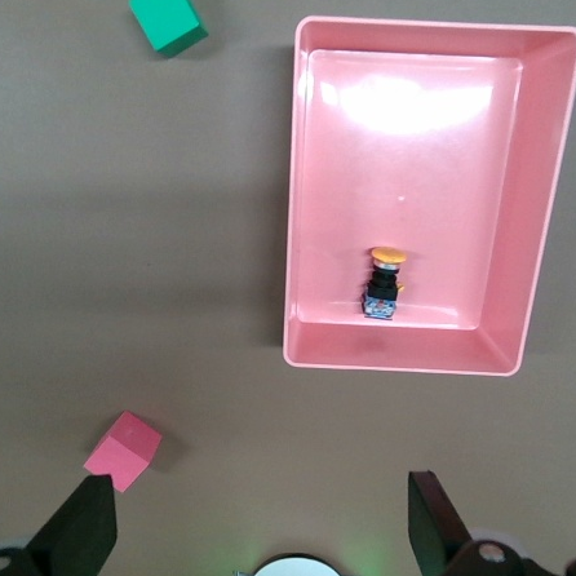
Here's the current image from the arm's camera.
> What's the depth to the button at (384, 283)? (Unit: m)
The button at (384, 283) sits about 0.557 m away.
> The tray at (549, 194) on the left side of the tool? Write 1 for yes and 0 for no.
0
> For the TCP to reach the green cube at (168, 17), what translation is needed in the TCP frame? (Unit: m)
It needs 0.103 m left, 0.284 m up and 0.332 m forward.
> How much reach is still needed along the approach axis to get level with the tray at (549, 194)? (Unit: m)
About 0.306 m along the axis.
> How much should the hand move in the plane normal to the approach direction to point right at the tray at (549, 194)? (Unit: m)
The in-plane displacement from the gripper axis to the tray at (549, 194) amounts to 0.248 m right and 0.120 m up.
